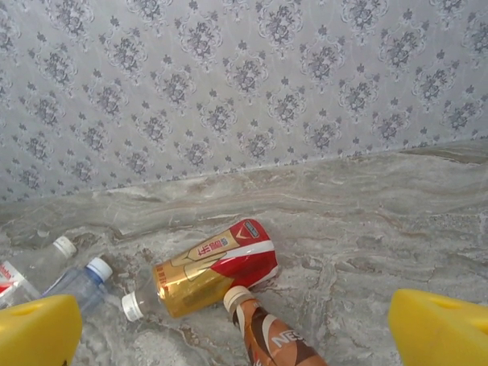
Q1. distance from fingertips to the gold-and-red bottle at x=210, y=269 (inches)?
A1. My estimate: 10.2 in.

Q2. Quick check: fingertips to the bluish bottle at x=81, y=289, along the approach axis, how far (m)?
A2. Around 0.230 m forward.

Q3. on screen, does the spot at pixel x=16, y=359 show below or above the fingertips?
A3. The spot at pixel x=16, y=359 appears below the fingertips in the picture.

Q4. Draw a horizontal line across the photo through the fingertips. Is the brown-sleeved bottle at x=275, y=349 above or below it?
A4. The brown-sleeved bottle at x=275, y=349 appears below the fingertips in the photo.

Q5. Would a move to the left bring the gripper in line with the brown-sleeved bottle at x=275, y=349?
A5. no

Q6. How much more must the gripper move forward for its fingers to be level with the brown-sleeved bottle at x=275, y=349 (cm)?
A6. Approximately 11.6 cm.

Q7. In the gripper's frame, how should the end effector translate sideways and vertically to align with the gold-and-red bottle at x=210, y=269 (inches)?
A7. It's 0.9 in left and 6.1 in down.

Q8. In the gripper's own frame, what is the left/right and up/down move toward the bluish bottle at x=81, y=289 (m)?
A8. Move the gripper 0.187 m left and 0.208 m down.

